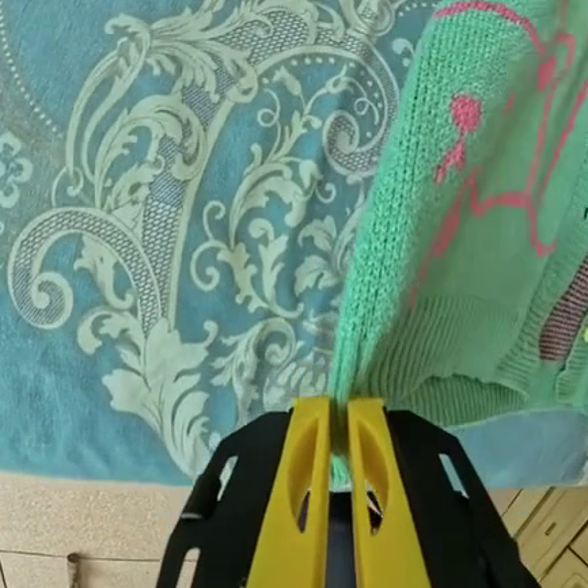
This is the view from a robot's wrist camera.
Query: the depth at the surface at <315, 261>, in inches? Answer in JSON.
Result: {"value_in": 10.4}
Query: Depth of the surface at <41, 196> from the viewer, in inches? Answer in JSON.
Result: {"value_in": 7.5}
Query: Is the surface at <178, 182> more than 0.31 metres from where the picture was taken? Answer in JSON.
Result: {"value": false}
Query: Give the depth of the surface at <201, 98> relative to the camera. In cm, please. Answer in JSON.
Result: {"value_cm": 21.0}
